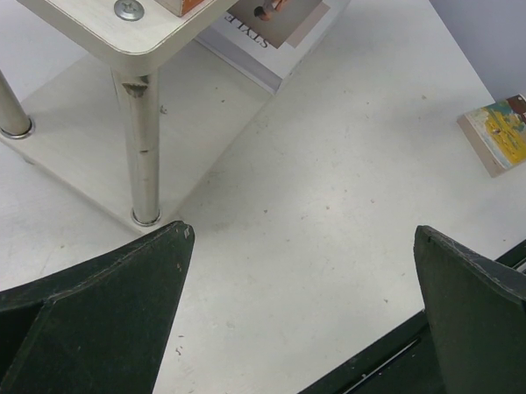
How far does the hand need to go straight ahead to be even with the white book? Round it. 42 centimeters
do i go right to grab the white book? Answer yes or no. no
